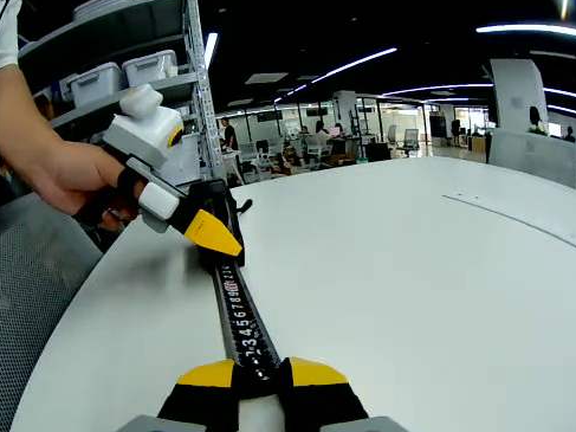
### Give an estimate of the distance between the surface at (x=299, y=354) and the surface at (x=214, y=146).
roughly 106.0 centimeters

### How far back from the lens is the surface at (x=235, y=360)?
It's about 10.6 centimeters away.

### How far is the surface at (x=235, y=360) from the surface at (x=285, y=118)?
About 617.4 centimeters, straight-line.

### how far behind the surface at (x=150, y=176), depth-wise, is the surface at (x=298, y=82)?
I'd say 530.5 centimeters.

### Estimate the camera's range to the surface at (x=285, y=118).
Looks like 578.0 centimeters.

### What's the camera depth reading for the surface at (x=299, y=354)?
Its depth is about 12.6 centimeters.

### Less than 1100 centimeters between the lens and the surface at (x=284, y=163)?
yes

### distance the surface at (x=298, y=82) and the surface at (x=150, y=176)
It's about 622.8 centimeters.

